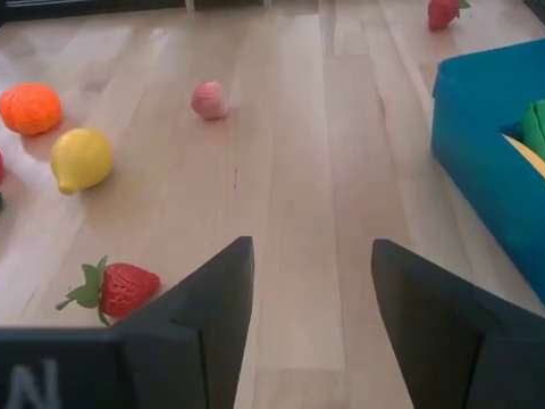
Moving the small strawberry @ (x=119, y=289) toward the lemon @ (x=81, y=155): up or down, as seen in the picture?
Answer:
up
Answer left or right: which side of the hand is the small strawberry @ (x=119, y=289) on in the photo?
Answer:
left
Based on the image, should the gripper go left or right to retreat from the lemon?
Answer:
right
